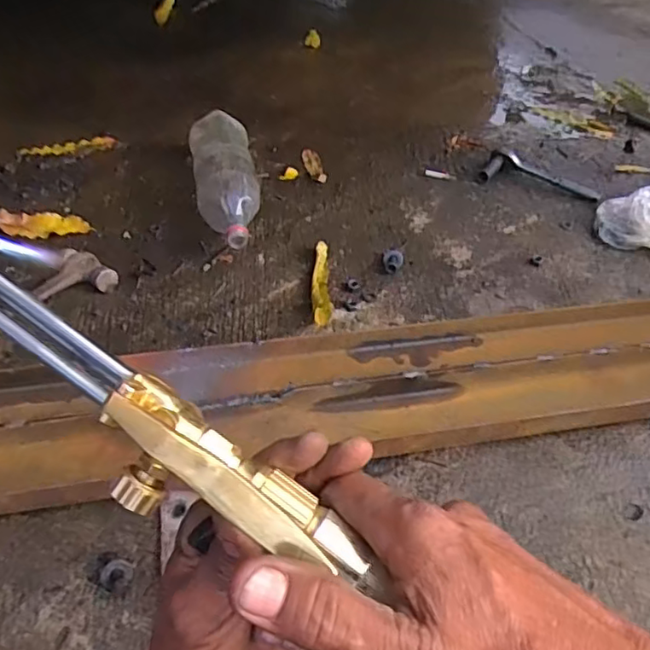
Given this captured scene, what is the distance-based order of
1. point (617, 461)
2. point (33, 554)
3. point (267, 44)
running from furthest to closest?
point (267, 44), point (617, 461), point (33, 554)

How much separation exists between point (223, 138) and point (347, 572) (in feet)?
2.508

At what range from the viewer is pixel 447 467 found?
655 mm

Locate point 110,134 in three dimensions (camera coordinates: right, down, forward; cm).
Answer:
(-35.8, -31.8, 102.4)

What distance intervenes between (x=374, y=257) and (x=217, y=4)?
948 mm

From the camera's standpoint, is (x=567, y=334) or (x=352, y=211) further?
(x=352, y=211)

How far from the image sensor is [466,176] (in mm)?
1009

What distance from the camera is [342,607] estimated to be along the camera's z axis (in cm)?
19.9

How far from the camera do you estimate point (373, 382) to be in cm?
67.2

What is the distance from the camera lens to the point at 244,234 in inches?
32.27

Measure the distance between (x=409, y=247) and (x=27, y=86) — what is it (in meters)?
0.798

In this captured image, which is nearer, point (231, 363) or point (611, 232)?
point (231, 363)

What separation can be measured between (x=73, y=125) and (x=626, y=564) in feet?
3.329

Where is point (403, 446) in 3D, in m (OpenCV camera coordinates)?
(0.082, 0.126, 0.639)

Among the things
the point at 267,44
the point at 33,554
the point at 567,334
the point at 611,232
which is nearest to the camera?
the point at 33,554

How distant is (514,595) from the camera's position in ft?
0.690

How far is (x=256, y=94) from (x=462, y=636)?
3.664 ft

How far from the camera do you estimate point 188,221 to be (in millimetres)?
887

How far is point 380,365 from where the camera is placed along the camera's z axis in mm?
734

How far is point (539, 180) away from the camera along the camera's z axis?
3.311ft

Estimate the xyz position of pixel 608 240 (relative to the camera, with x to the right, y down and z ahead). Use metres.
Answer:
(0.423, -0.125, 0.916)

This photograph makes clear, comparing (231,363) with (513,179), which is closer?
(231,363)

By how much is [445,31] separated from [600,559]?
126.3 cm
